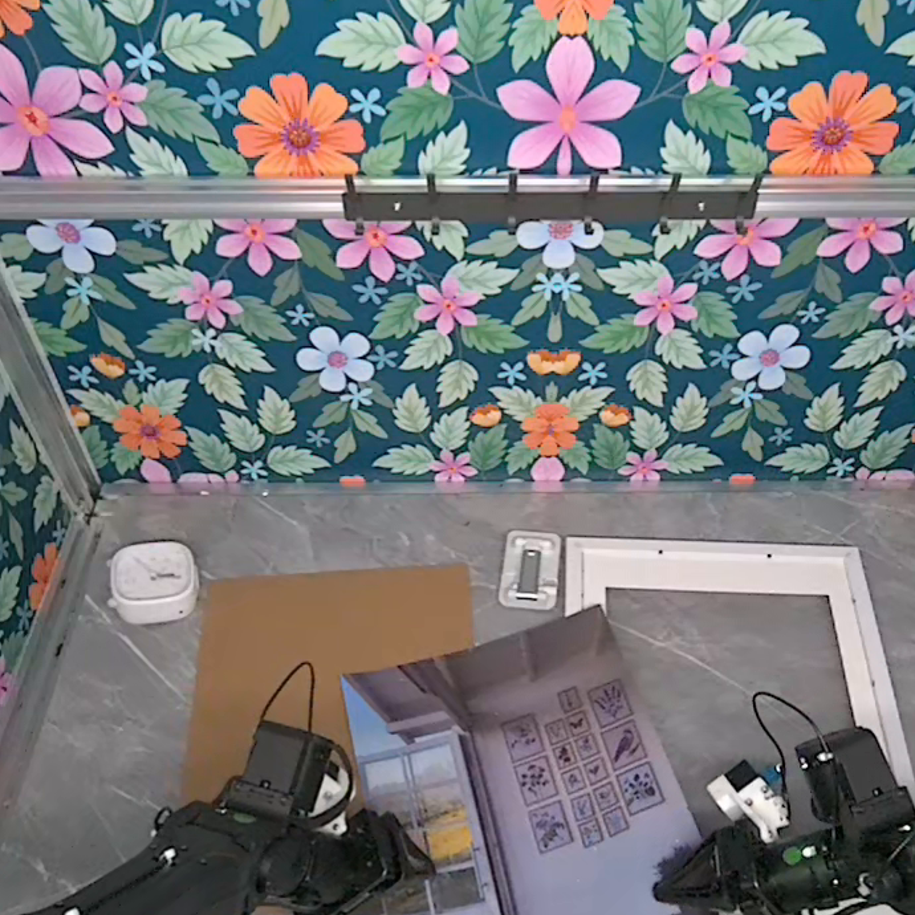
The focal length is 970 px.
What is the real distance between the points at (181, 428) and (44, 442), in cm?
15.9
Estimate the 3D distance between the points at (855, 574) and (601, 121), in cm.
56.5
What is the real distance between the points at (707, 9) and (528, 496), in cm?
56.5
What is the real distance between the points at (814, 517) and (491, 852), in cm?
59.4
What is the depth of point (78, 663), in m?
1.08
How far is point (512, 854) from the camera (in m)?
0.92
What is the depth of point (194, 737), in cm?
100.3
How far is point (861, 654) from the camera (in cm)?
104.6
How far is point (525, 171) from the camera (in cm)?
93.7
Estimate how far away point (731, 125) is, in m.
0.91
